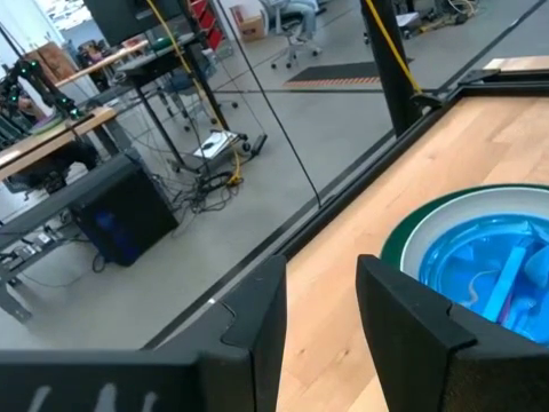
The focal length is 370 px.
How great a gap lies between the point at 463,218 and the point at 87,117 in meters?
2.361

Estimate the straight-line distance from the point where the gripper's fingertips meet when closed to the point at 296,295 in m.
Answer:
0.394

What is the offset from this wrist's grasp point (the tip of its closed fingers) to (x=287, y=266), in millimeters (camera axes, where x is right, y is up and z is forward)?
(6, -68, 434)

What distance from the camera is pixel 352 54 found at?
177.14 inches

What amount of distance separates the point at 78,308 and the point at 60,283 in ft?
1.557

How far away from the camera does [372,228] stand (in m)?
0.539

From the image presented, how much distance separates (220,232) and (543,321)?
2.184 metres

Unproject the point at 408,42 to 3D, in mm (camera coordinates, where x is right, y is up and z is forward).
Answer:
(1550, 1877, 4222)

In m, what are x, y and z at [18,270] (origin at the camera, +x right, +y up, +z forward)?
(-1.761, -0.446, 2.576)

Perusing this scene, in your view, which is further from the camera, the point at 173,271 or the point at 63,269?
the point at 63,269

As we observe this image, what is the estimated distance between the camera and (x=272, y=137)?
10.983 ft

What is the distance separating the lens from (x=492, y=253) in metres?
0.370

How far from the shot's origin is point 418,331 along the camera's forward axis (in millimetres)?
66

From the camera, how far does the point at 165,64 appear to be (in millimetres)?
2838

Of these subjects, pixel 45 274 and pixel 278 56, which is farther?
pixel 278 56

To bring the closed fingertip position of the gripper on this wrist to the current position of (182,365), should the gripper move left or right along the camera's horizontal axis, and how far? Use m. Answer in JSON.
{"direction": "left", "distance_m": 0.022}

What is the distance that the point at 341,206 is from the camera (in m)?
0.597

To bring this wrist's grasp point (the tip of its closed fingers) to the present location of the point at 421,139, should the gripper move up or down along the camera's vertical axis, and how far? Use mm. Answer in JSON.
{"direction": "up", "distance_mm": 144}

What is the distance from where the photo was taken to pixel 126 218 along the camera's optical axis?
7.981 ft

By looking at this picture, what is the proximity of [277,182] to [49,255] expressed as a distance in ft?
6.649

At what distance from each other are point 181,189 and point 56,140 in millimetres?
1099

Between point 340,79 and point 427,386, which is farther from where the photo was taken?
point 340,79

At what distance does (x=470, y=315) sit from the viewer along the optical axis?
0.219 feet

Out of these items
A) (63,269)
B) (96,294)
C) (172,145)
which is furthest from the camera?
(172,145)

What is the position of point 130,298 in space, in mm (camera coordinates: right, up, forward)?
(-850, -547, 2209)

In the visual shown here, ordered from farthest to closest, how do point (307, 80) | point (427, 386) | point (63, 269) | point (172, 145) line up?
1. point (307, 80)
2. point (172, 145)
3. point (63, 269)
4. point (427, 386)

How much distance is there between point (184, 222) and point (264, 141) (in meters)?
1.108
